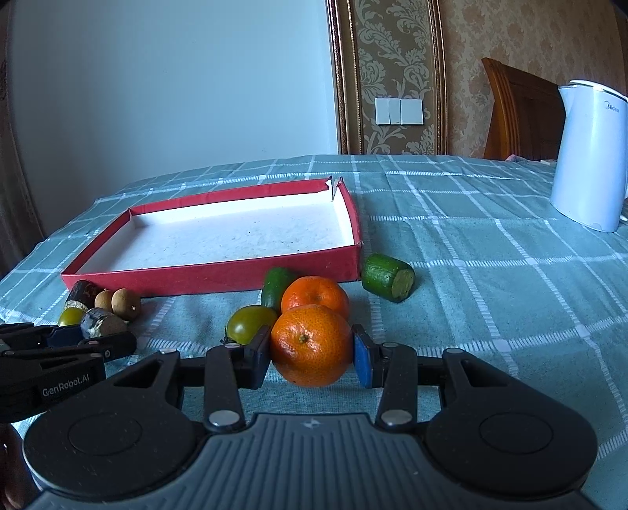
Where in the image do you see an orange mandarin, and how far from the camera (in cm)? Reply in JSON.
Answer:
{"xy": [312, 345], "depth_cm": 11.5}

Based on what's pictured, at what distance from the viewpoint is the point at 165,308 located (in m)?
0.231

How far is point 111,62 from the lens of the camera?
24.77 inches

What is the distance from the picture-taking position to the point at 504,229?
0.991ft

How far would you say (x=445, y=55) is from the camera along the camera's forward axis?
741 millimetres

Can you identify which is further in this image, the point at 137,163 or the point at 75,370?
the point at 137,163

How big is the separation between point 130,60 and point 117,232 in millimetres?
753

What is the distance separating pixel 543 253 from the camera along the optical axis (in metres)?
0.251

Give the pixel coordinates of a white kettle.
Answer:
[589,157]

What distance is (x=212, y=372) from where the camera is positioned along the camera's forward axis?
7.5cm

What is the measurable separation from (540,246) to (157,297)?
41.0cm

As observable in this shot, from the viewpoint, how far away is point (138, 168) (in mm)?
833

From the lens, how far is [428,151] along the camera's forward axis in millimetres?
905

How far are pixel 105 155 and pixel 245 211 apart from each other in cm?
79.2

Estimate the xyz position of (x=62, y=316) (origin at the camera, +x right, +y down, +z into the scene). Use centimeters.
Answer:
(-21.2, 4.6, 17.9)

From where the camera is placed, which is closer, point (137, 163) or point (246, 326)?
point (246, 326)

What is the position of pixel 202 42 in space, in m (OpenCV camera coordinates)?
(-0.338, -0.679, 0.674)

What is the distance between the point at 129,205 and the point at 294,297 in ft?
1.667

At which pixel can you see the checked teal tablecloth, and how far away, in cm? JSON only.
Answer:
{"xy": [471, 294], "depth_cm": 21.3}

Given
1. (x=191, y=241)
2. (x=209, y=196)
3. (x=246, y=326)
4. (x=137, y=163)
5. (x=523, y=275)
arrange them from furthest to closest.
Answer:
(x=137, y=163), (x=209, y=196), (x=191, y=241), (x=523, y=275), (x=246, y=326)

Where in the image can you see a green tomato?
(251,324)
